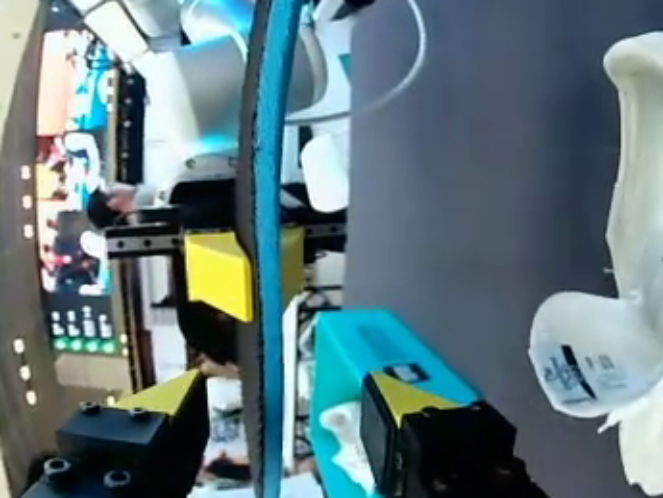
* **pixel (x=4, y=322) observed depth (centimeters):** 446.2
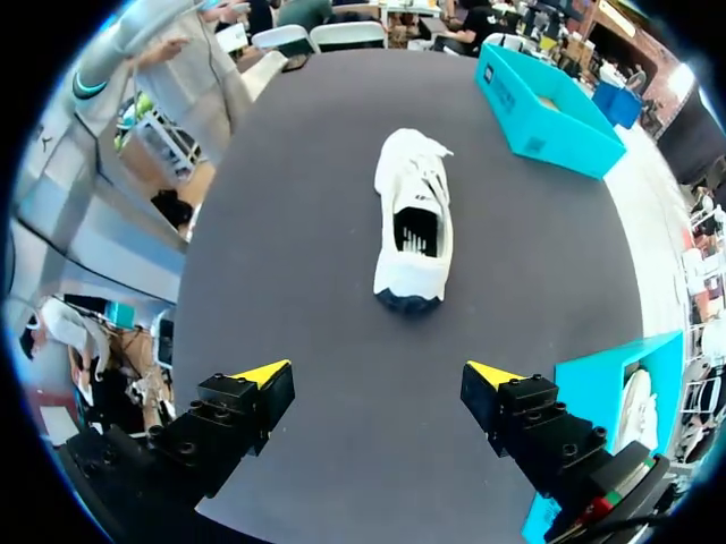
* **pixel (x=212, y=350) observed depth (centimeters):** 30.0
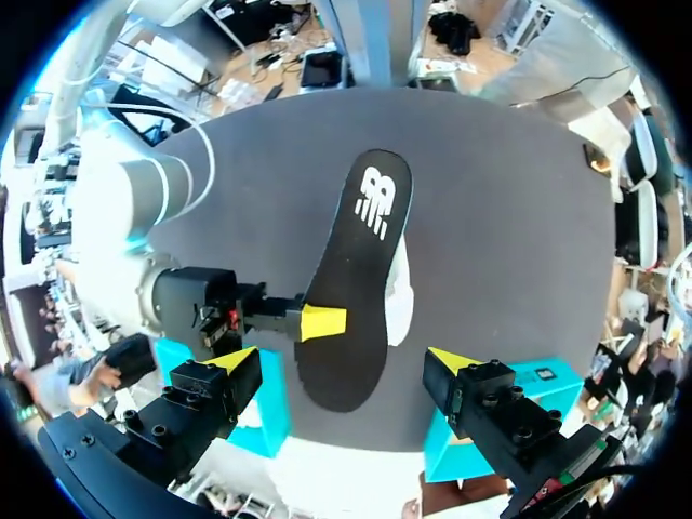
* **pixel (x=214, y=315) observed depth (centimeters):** 15.9
